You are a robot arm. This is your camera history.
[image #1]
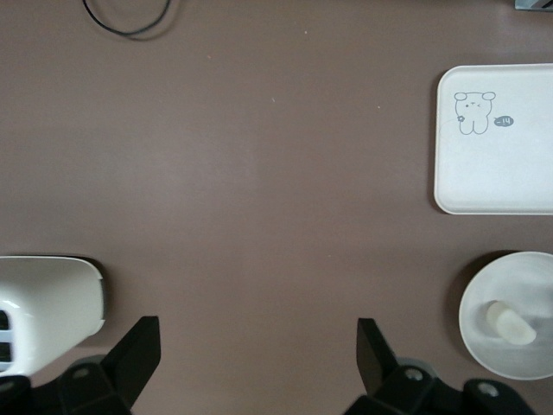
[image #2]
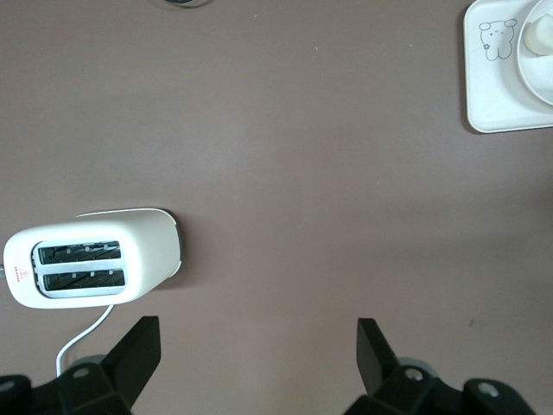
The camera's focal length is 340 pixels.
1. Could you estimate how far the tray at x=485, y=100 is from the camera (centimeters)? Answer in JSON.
{"estimate_cm": 57.3}
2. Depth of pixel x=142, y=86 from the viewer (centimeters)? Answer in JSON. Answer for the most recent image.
{"estimate_cm": 61.6}
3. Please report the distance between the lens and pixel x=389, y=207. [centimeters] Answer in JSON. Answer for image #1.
{"estimate_cm": 52.6}
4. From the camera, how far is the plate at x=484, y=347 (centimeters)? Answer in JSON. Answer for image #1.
{"estimate_cm": 51.9}
